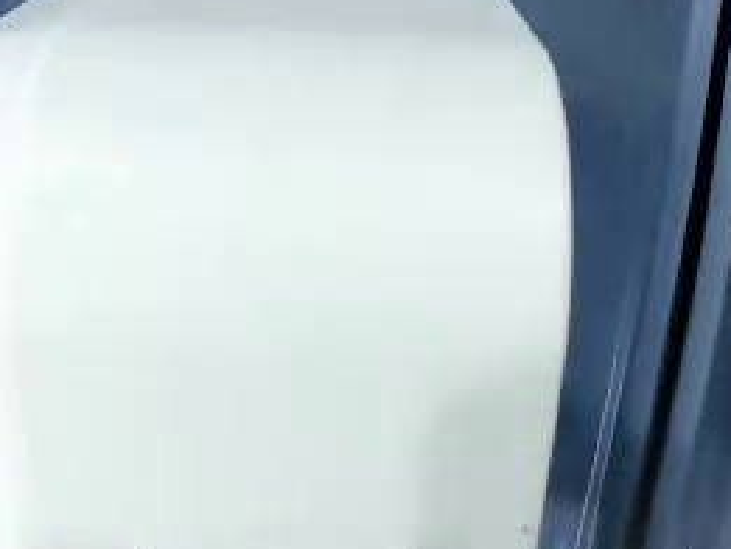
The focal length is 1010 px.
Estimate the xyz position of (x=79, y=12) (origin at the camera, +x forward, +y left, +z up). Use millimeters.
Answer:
(72, 21, 19)

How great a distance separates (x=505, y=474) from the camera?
2.85 inches

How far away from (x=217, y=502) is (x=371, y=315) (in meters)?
0.02

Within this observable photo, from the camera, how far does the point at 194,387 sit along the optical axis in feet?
0.22

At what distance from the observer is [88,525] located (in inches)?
2.85

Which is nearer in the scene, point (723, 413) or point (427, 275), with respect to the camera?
point (427, 275)

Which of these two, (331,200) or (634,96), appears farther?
(634,96)

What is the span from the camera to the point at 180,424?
0.07m

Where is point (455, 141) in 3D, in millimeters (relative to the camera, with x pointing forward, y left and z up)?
(68, -6, 9)

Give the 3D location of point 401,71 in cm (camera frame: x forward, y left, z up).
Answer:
(7.0, -0.3, 1.4)

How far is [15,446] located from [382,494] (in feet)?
0.09

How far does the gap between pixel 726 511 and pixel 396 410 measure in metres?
0.16

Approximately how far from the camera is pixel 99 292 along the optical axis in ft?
0.22

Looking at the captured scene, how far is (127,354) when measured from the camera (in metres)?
0.07

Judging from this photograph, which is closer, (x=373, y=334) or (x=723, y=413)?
(x=373, y=334)

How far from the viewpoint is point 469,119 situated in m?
0.07

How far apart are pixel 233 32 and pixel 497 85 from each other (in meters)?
0.02

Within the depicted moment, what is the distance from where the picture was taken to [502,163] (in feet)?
0.22

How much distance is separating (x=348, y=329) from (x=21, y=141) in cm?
2.5

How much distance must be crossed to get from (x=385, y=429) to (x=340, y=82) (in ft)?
0.08

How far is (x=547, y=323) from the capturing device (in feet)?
0.22
